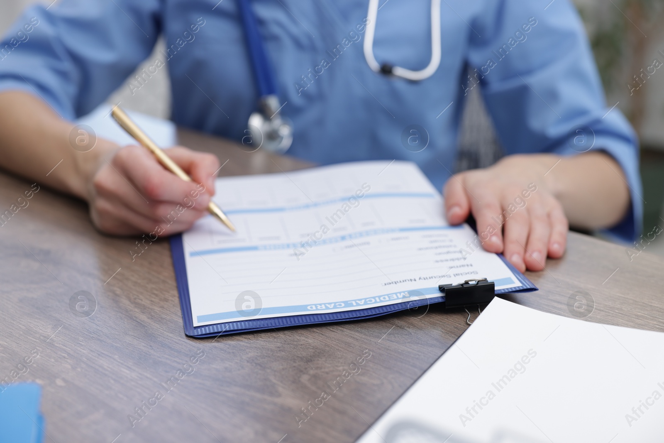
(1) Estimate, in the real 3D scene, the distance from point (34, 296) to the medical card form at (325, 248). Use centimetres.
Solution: 18.2cm
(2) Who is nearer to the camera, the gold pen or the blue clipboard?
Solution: The blue clipboard
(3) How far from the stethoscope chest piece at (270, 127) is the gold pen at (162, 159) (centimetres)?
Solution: 19.8cm
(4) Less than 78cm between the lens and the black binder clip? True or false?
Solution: True
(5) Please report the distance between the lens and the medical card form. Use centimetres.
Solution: 50.1cm
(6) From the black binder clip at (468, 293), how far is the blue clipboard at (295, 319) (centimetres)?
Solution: 10.2cm
